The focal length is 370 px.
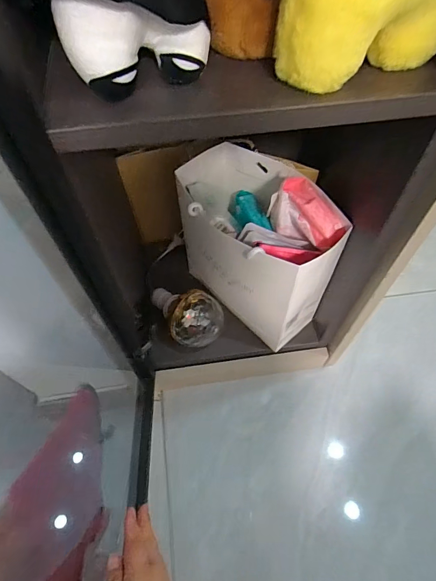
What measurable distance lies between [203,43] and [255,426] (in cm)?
56.0

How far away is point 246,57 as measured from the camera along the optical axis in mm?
279

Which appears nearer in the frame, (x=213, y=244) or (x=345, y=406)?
(x=213, y=244)

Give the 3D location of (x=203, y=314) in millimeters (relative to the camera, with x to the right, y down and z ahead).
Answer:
(-23, 38, 585)

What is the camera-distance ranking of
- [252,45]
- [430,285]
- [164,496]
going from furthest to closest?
[430,285]
[164,496]
[252,45]

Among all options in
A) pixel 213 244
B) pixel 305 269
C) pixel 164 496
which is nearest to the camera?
pixel 305 269

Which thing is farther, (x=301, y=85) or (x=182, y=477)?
(x=182, y=477)

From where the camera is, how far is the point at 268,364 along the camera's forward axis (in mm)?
680

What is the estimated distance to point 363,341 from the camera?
27.99 inches

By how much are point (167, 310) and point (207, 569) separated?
1.264 feet

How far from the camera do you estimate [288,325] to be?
561 mm

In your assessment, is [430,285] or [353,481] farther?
[430,285]

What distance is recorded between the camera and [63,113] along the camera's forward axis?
255 mm

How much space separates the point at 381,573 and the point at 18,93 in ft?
2.34

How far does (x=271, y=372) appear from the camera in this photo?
67.6cm

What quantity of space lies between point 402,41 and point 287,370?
0.53 metres

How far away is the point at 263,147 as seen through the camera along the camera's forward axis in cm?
62.5

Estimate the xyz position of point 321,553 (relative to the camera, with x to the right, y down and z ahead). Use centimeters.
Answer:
(15.3, 39.2, 55.5)

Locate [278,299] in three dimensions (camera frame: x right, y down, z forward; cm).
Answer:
(8.1, 1.2, 50.3)

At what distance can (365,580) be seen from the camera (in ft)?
1.78

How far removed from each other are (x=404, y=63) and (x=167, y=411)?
586mm

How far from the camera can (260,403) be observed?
0.66 metres

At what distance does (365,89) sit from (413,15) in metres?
0.05
